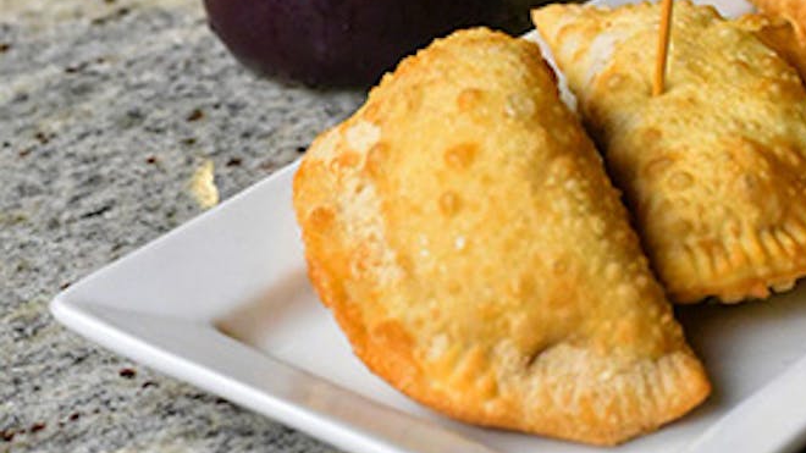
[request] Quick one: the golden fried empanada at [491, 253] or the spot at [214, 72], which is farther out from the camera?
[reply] the spot at [214, 72]
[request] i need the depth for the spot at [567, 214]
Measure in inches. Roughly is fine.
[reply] 24 in or so.
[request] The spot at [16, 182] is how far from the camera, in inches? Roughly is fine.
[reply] It's 29 in away.
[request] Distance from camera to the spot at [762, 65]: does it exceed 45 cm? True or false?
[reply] True.
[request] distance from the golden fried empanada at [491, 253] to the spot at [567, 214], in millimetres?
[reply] ~19 mm
